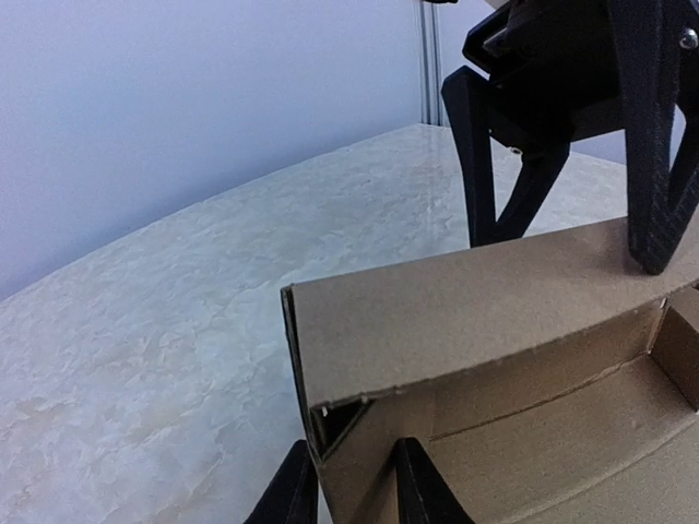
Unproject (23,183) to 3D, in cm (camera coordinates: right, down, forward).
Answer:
(-33.8, -8.2, 29.2)

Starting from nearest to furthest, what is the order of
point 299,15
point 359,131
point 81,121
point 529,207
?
point 529,207 < point 81,121 < point 299,15 < point 359,131

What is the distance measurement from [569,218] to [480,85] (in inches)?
9.13

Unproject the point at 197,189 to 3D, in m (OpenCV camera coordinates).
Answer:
(-0.190, -0.091, 0.447)

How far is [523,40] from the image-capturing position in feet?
0.372

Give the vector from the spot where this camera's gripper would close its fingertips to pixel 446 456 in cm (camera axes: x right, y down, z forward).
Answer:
(3.8, 3.0, 4.9)

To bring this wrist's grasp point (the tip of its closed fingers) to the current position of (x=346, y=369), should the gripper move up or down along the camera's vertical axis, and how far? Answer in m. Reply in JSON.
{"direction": "up", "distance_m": 0.031}

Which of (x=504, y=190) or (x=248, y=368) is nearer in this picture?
(x=248, y=368)

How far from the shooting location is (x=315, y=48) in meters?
0.488

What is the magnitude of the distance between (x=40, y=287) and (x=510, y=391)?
414 mm

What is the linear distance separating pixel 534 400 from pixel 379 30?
0.600 meters

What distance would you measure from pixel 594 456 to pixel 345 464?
0.127 m

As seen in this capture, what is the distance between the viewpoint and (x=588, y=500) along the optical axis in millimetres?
112

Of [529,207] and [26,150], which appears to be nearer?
[529,207]

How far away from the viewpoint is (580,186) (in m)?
0.372

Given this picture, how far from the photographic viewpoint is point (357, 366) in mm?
70

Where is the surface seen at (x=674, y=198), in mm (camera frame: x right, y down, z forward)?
(84, -17, 74)

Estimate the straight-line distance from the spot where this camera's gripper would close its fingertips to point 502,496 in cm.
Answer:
7.7

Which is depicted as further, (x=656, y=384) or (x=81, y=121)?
(x=81, y=121)

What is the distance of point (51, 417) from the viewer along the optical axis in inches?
6.71

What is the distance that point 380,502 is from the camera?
9.1 cm

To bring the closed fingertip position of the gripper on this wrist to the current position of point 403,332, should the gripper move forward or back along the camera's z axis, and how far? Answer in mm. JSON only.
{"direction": "back", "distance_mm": 17}

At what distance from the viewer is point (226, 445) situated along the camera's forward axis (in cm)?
16.0

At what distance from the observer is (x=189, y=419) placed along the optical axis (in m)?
0.174

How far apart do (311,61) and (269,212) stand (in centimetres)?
25.9

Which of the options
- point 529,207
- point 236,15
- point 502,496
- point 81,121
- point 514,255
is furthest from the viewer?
point 236,15

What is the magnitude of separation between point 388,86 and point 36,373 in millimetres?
628
